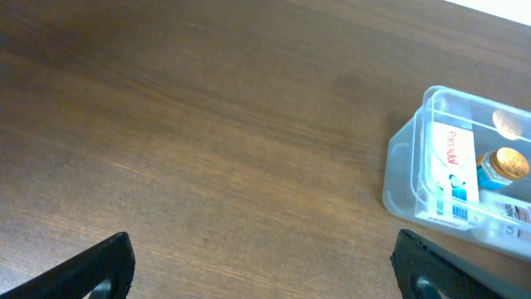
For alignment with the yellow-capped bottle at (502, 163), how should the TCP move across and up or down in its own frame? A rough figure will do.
You'd move 28 cm right and 8 cm down.
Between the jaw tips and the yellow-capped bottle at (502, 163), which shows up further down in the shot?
In the shot, the jaw tips appear further down.
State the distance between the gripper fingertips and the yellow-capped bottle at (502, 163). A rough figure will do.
Looks like 36 cm.
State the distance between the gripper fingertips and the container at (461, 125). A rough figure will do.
Looks like 34 cm.
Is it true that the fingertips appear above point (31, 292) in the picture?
Yes.
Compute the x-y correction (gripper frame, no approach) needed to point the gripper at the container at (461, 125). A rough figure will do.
You'd move 24 cm right and 5 cm down.
